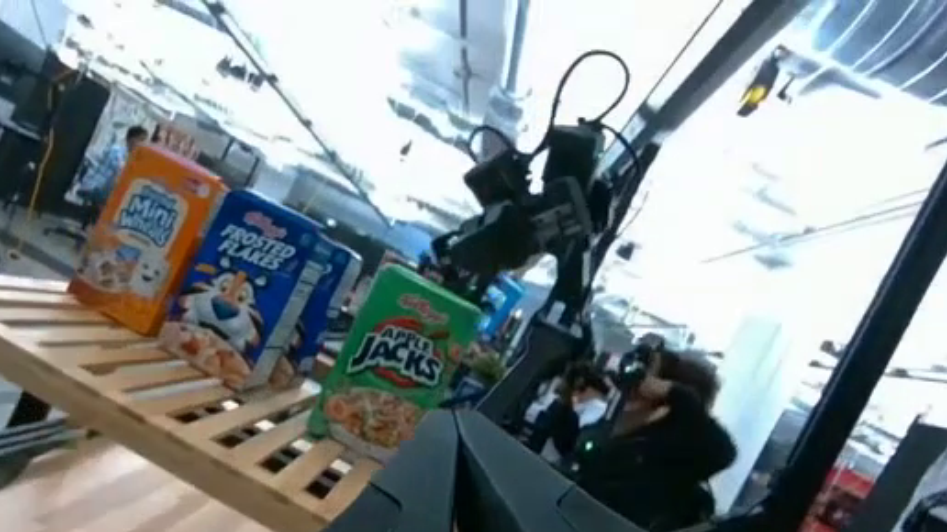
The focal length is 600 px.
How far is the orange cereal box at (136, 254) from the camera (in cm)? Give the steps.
Actual size: about 12.3 cm
Edges: (108, 314), (183, 159)
Apparent size = sqrt((183 - 108)^2 + (314 - 159)^2) = 172 px
Depth = focal length * actual size / apparent size = 600 * 12.3 / 172 = 42.9 cm
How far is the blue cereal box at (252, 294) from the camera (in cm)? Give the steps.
Actual size: about 12.8 cm
Edges: (217, 377), (290, 209)
Apparent size = sqrt((290 - 217)^2 + (377 - 209)^2) = 183 px
Depth = focal length * actual size / apparent size = 600 * 12.8 / 183 = 42.0 cm
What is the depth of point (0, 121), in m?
3.750
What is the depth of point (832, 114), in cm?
340.6
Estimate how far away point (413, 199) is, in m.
5.153
